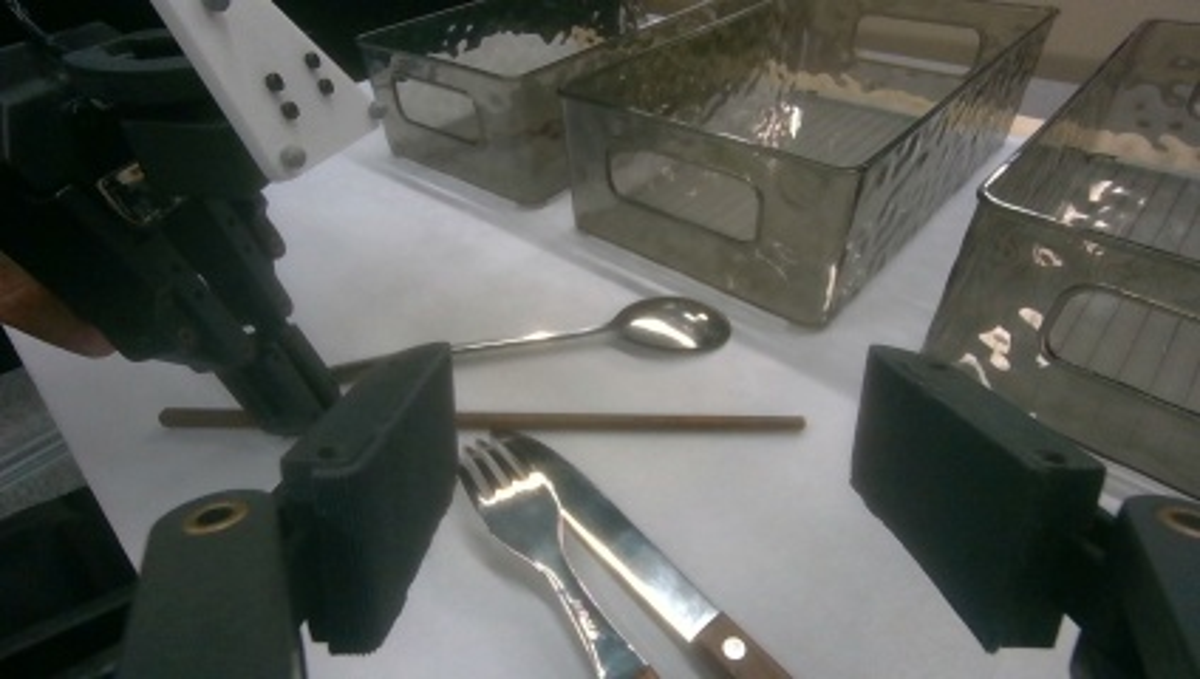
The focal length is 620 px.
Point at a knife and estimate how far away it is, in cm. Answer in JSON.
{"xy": [711, 632], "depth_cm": 16.9}
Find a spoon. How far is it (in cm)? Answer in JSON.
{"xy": [672, 323], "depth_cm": 27.9}
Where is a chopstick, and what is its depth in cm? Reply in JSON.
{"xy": [176, 417], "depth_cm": 25.0}
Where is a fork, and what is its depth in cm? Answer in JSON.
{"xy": [510, 490], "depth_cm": 19.6}
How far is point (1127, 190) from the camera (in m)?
0.34
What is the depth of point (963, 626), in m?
0.18
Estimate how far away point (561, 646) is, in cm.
17.6
